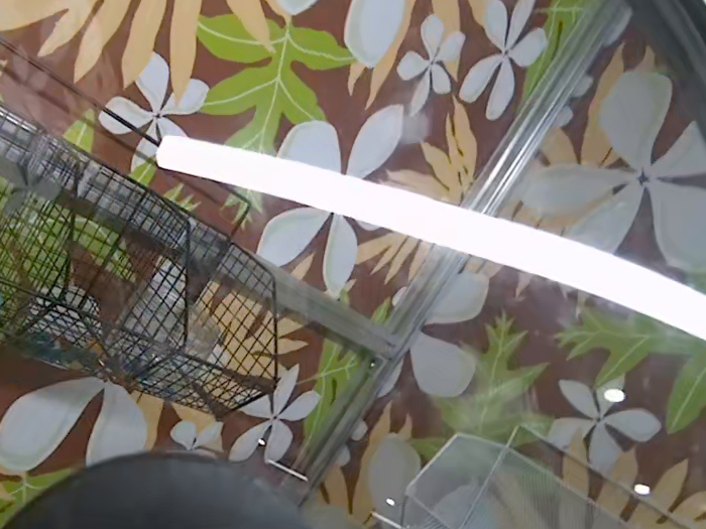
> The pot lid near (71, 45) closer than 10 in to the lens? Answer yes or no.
no
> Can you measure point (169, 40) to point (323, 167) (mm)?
239 mm
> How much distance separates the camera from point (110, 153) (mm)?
569 mm
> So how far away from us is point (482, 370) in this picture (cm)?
85.5 cm
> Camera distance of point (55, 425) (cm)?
65.4 cm
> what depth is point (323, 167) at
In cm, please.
75.9 cm
